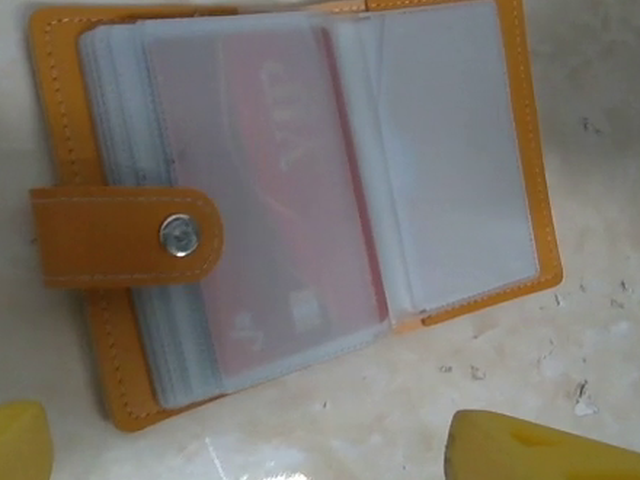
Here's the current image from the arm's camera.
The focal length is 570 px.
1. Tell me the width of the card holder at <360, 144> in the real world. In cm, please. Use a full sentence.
From the image, the width of the card holder at <360, 144> is estimated at 9.3cm.
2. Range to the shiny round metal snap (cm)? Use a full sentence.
From the look of it, the shiny round metal snap is 12.7cm from the camera.
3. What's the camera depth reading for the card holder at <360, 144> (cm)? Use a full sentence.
The distance from the camera to the card holder at <360, 144> comes out to 16.3cm.
